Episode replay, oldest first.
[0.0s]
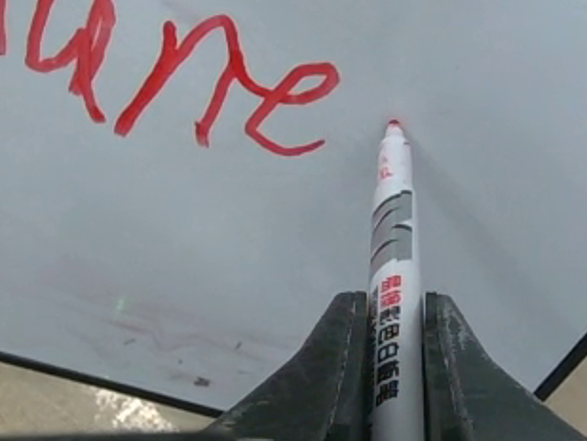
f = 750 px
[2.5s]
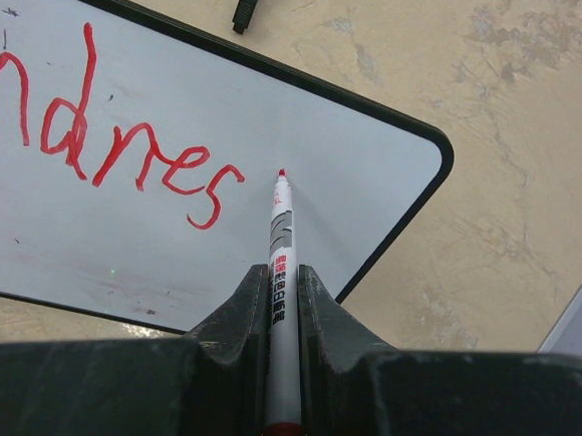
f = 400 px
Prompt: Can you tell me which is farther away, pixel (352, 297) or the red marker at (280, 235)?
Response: pixel (352, 297)

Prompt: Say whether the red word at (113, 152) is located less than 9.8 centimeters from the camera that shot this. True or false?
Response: false

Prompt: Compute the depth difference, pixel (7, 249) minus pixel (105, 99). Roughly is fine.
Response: 6 centimeters

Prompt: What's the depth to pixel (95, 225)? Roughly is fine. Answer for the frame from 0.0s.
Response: 23 centimeters

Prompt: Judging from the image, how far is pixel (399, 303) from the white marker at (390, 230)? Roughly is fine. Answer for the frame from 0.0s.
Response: 2 centimeters

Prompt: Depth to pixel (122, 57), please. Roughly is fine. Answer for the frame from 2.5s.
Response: 15 centimeters

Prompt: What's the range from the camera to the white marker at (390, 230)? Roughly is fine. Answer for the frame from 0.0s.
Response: 15 centimeters

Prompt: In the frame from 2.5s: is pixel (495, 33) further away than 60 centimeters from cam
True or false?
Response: false

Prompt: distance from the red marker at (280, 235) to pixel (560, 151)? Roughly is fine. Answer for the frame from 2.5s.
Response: 34 centimeters

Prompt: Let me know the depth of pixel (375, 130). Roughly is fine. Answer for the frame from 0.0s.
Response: 19 centimeters

